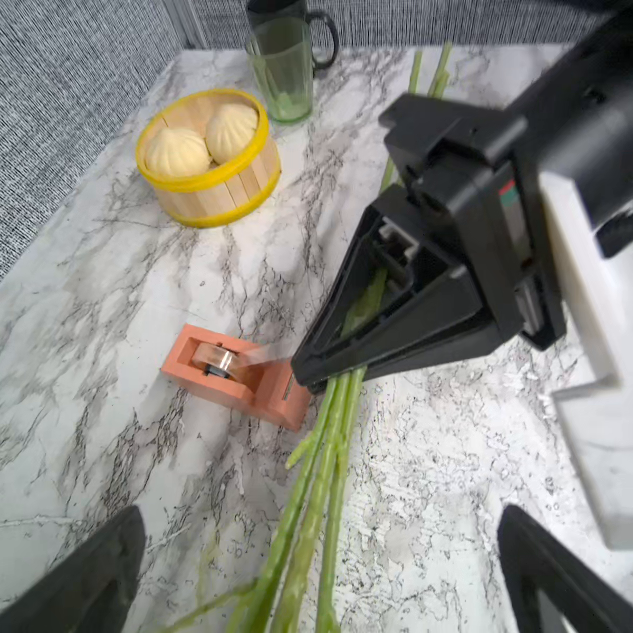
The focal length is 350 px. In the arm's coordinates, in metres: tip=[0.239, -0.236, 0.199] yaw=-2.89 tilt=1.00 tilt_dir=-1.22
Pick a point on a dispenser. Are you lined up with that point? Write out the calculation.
Dispenser: at (231, 377)
Going straight down, the gripper lands at: (327, 528)
Error right in the image ≈ -0.089 m
Error up in the image ≈ 0.103 m
Image right, in the arm's axes = (cos(yaw), sin(yaw)) = (cos(-2.89), sin(-2.89)) = (-0.969, -0.249)
Image up, in the arm's axes = (-sin(yaw), cos(yaw)) = (0.249, -0.969)
Move = error right × image right + error up × image up = -0.089 × (-0.969, -0.249) + 0.103 × (0.249, -0.969) = (0.112, -0.078) m
Goal = tip + move = (0.239, -0.236) + (0.112, -0.078) = (0.351, -0.314) m
Distance to move = √(0.112² + (-0.078)²) = 0.136 m
Lined up (within 0.02 m)? 0.136 ≥ 0.02, so no
